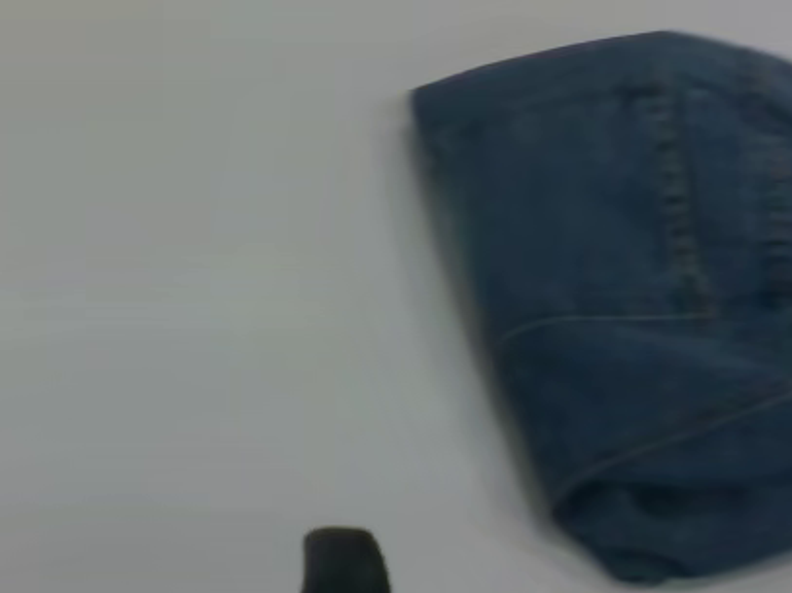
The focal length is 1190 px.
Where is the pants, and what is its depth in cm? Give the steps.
Pixel: (658, 282)
Edge pixels: (611, 40), (701, 577)
Size in the image = √((701 − 611)² + (577 − 40)²) = 544 px
Real size ≈ 25.8 cm
Depth = focal length × real size ÷ size in the image = 1190 × 25.8 ÷ 544 = 56.4 cm
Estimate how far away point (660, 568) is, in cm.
49.5
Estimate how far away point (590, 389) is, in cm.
51.1
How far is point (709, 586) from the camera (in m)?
0.51
